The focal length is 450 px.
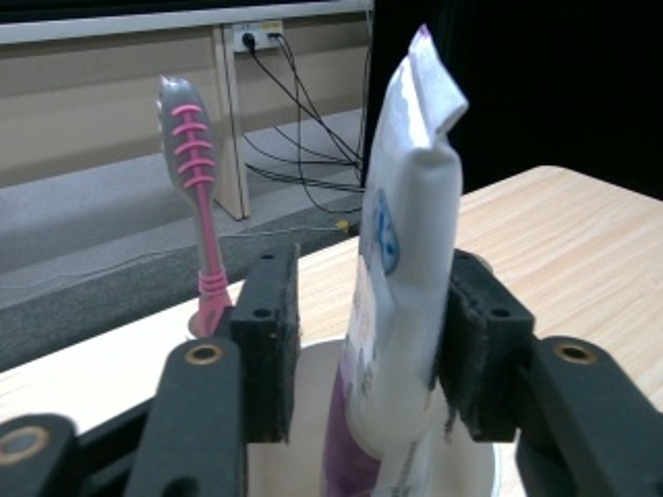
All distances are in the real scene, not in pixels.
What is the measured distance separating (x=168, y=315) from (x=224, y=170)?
1395 mm

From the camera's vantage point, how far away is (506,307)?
0.249 ft

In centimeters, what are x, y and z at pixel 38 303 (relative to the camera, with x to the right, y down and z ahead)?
(-87.9, 16.5, 132.5)

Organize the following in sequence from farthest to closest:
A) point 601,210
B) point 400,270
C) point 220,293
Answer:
point 601,210 → point 220,293 → point 400,270

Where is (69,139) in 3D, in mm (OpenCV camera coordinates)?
(-745, -310, 1260)

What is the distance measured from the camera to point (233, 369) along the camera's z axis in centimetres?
6.4

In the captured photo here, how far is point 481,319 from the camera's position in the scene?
7.5 cm

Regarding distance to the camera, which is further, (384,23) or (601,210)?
(384,23)

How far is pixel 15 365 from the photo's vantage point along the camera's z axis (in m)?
1.128

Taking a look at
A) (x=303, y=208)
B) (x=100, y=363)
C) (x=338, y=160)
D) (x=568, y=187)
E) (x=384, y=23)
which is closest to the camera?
(x=100, y=363)

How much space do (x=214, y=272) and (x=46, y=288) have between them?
1.515 m

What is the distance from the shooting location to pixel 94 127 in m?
1.281

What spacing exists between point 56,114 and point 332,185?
41.06 inches

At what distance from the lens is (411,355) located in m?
0.073

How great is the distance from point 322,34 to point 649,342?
4.903 ft

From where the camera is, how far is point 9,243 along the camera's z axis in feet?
5.226

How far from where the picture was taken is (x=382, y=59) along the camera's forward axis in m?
1.265

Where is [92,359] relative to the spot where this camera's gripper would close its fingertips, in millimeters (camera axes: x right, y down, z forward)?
(-156, 61, 162)

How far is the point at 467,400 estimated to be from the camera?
78mm

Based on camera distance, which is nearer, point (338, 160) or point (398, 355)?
point (398, 355)

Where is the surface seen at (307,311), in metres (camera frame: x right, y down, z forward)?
(-0.017, 0.044, 0.316)

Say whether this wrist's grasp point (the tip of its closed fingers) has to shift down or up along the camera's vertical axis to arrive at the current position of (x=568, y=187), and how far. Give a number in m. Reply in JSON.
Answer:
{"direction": "up", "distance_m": 0.072}

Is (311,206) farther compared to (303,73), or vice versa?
(311,206)

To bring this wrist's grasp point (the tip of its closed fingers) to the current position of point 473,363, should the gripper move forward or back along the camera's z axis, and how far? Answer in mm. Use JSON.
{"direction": "back", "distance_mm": 37}

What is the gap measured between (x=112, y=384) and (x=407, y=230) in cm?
25.3

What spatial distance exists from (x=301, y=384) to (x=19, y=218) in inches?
79.03

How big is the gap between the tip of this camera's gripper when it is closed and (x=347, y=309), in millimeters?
206
